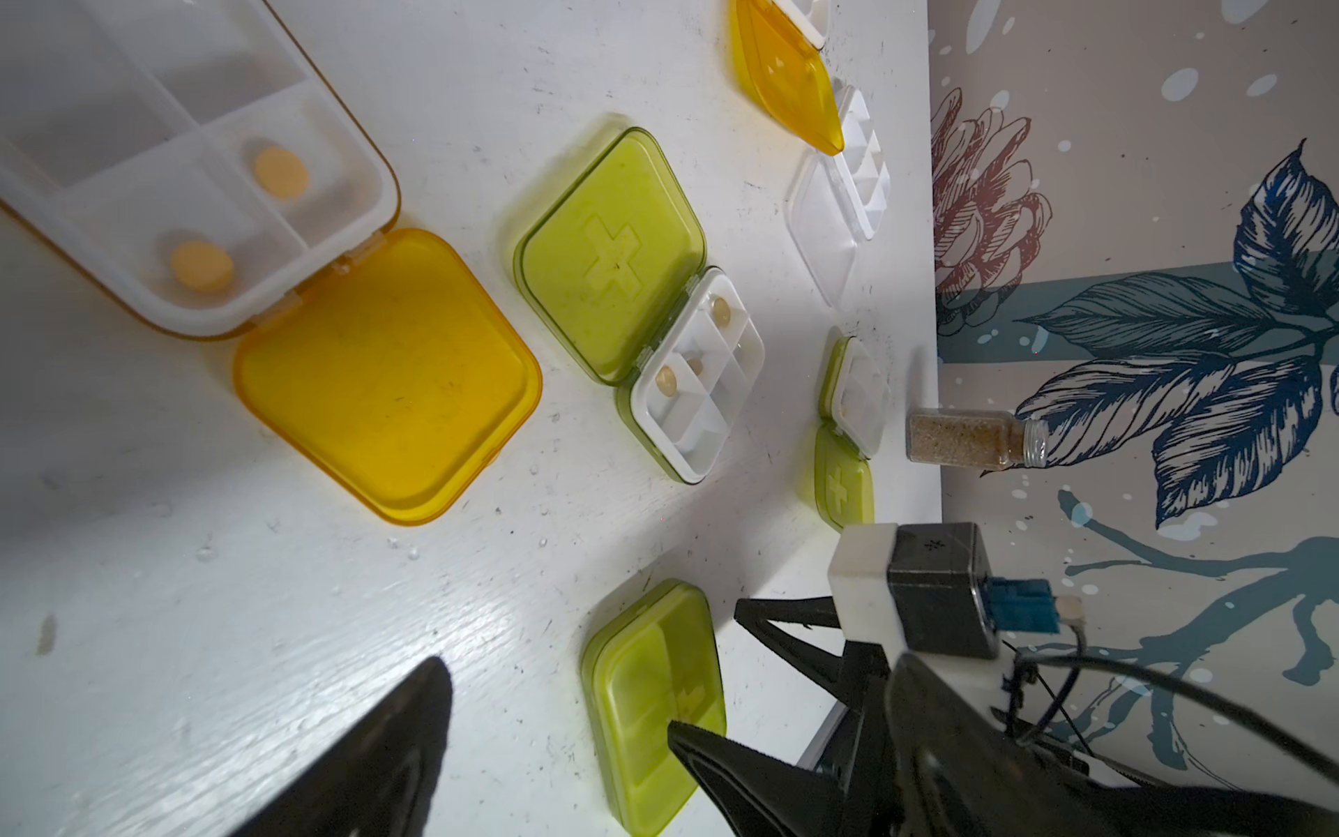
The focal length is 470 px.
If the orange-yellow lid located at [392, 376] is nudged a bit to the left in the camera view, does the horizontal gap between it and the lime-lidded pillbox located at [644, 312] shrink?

No

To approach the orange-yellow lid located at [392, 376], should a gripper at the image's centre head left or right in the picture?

Left

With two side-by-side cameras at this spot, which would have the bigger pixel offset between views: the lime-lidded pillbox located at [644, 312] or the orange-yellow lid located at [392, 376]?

The orange-yellow lid

